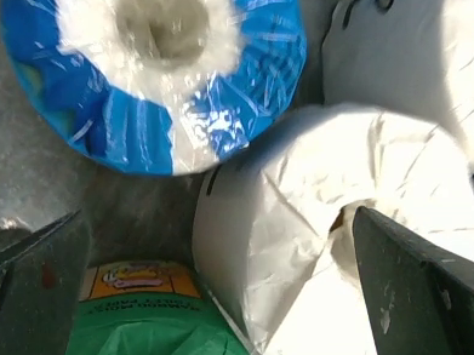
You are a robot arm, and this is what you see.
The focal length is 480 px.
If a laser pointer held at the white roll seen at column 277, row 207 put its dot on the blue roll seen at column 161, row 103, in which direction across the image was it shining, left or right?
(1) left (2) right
(1) left
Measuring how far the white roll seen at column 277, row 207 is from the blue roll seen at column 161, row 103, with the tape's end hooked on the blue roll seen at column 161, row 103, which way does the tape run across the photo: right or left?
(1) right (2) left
(1) right
